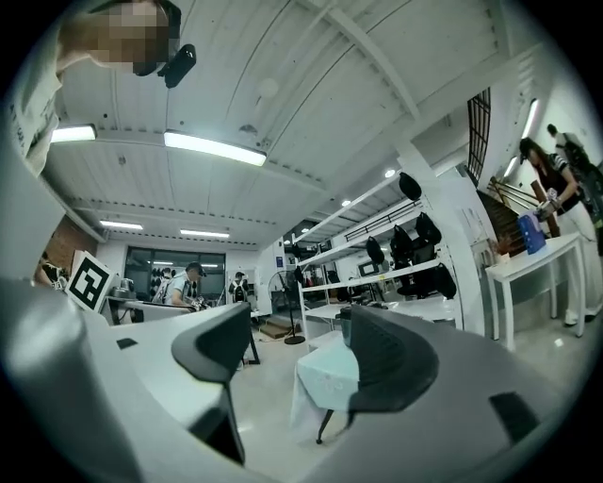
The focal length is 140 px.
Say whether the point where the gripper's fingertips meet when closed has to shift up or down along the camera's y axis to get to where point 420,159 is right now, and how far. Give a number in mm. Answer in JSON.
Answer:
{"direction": "up", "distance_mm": 976}

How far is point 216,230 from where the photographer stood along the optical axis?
368.1 centimetres

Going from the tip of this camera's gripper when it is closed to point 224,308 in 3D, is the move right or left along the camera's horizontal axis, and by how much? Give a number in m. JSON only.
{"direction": "left", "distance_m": 0.037}

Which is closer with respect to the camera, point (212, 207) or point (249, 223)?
point (212, 207)

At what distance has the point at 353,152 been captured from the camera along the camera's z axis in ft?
6.733

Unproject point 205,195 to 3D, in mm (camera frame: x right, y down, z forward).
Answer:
(-1838, -830, 2462)

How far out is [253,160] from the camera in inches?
62.25

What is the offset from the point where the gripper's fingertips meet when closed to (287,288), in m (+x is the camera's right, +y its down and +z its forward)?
(-0.221, 0.960, 2.666)

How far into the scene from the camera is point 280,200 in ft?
10.020

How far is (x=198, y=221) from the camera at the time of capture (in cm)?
304.0

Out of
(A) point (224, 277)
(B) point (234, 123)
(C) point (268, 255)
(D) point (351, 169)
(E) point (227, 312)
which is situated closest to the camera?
(E) point (227, 312)

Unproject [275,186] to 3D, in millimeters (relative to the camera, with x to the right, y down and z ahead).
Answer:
(-449, -983, 2610)

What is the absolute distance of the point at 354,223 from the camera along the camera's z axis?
6.947 feet

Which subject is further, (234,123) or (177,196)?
(177,196)

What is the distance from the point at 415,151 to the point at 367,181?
2530mm

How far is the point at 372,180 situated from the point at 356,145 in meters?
2.106

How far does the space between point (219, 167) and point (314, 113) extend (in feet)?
5.221

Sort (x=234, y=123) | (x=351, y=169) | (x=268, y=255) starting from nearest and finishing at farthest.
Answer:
(x=234, y=123)
(x=351, y=169)
(x=268, y=255)

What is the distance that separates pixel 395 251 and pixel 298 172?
1976mm

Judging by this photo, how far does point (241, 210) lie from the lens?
3197 millimetres

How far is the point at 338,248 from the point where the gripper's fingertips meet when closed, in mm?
1652

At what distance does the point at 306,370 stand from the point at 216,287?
4822mm

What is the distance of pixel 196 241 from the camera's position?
14.224 ft

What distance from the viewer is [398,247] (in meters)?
1.060

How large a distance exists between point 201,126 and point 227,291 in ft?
15.046

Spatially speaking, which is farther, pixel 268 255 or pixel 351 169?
pixel 268 255

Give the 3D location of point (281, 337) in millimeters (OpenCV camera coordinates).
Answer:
(-387, 2151, 2711)
